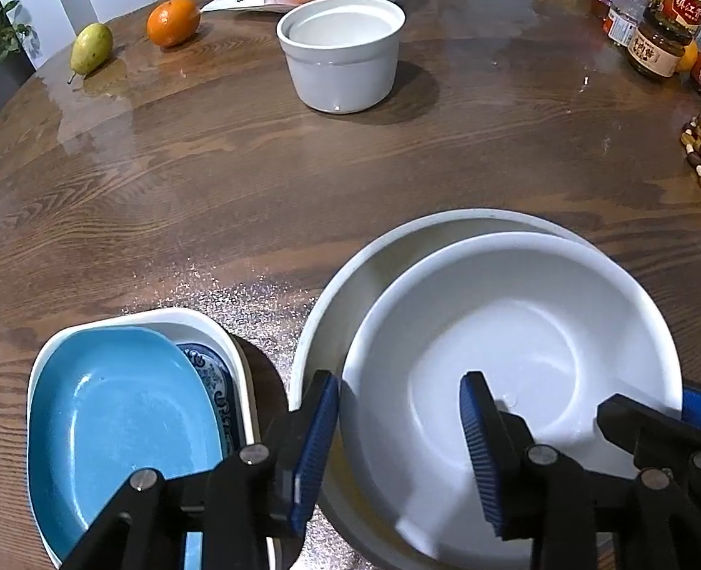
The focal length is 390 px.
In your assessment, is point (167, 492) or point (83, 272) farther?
point (83, 272)

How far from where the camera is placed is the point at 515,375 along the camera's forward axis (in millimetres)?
129

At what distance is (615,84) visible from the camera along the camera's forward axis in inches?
10.44

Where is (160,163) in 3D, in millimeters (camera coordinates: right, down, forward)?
(-144, -89, 251)

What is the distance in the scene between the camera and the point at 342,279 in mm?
135

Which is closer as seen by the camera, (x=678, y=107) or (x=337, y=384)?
(x=337, y=384)

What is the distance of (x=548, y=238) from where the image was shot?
11.9 centimetres

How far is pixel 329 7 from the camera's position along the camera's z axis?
0.762 ft

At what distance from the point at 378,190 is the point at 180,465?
0.605 ft

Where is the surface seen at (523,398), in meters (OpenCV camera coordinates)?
(0.062, 0.042, 0.126)

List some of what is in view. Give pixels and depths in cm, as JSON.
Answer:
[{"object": "big bowl", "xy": [378, 265], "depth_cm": 13.9}]

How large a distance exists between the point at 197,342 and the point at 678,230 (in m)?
0.312

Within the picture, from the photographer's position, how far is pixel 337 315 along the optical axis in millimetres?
134

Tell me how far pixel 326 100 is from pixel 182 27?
0.234 metres

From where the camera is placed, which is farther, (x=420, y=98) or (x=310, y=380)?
(x=420, y=98)

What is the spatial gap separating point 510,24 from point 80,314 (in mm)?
461

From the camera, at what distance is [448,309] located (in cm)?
13.2

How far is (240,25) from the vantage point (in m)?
0.336
